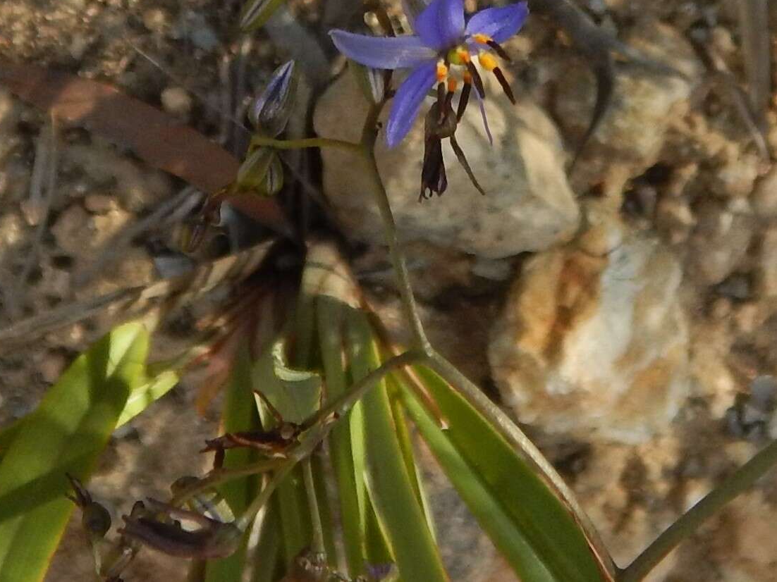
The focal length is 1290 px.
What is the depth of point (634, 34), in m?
0.185
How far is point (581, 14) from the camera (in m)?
0.182
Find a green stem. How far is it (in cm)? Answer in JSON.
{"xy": [443, 363], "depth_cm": 15.1}
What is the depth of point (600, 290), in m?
0.184
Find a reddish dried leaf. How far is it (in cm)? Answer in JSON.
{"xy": [138, 133], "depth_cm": 18.1}
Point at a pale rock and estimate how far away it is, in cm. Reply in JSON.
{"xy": [460, 208], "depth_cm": 17.6}
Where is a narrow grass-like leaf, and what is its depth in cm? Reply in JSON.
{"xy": [342, 433], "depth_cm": 16.6}
